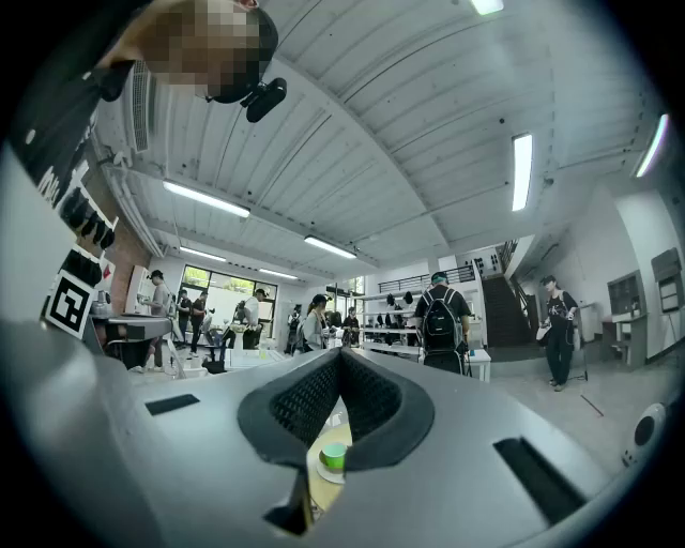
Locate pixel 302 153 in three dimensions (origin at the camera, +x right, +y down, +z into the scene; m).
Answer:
(-0.436, -1.278, 1.512)

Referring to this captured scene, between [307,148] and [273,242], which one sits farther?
[273,242]

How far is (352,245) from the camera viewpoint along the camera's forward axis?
11.633ft

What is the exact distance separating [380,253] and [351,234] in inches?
43.19

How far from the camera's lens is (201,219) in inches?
97.31

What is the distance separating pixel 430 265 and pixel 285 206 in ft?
10.513

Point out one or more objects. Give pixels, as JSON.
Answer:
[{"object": "cup", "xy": [333, 456]}]

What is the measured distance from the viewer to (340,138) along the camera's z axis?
1.354 metres

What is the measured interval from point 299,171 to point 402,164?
4.026ft

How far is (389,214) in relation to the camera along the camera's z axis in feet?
8.145

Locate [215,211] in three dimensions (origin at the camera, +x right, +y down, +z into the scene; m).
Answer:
(-2.205, -1.030, 2.296)

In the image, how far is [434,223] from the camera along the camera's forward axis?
90.38 inches

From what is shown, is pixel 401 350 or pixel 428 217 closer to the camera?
pixel 428 217

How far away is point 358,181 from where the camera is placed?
1.888 metres

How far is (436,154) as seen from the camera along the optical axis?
1.395m

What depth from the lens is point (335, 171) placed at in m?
1.756

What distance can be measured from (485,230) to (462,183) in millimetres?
1614

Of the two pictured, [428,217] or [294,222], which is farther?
[294,222]
